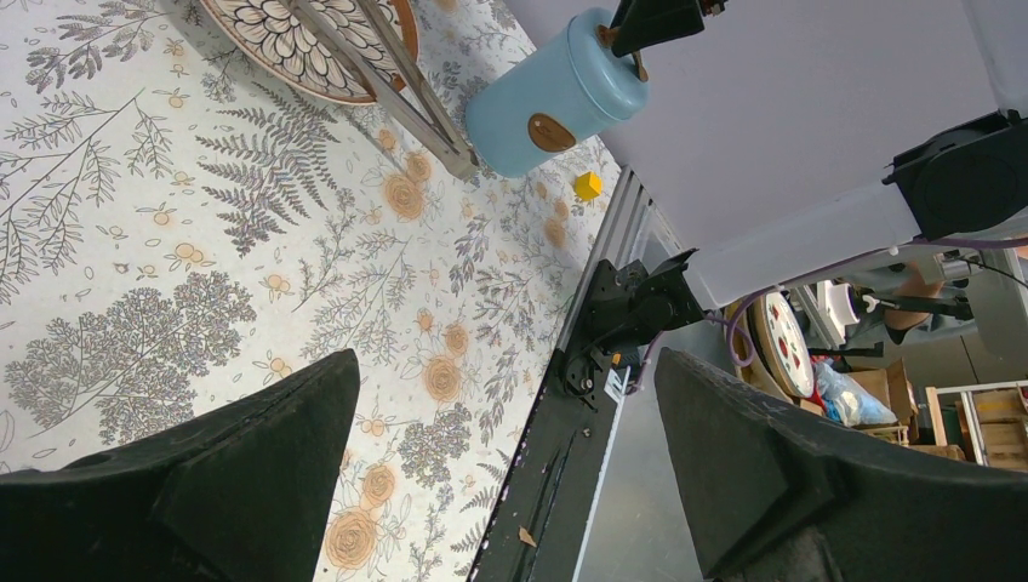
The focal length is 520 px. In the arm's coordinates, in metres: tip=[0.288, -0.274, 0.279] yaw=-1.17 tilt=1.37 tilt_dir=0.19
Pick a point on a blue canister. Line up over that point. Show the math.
Blue canister: at (552, 91)
Spot straight below the gripper: (213, 447)
Gap right in the picture ≈ 0.191 m
Gap up in the picture ≈ 0.336 m
Picture right, in the arm's axes = (cos(yaw), sin(yaw)) = (cos(-1.17), sin(-1.17)) = (0.390, -0.921)
Picture up, in the arm's axes = (-sin(yaw), cos(yaw)) = (0.921, 0.390)
Move = gap right * picture right + gap up * picture up = 0.191 * (0.390, -0.921) + 0.336 * (0.921, 0.390) = (0.384, -0.045) m
Goal = tip + move = (0.288, -0.274) + (0.384, -0.045) = (0.672, -0.319) m
Distance to move = sqrt(0.384^2 + (-0.045)^2) = 0.387 m
Lined up to begin with (within 0.02 m)? 0.387 >= 0.02, so no
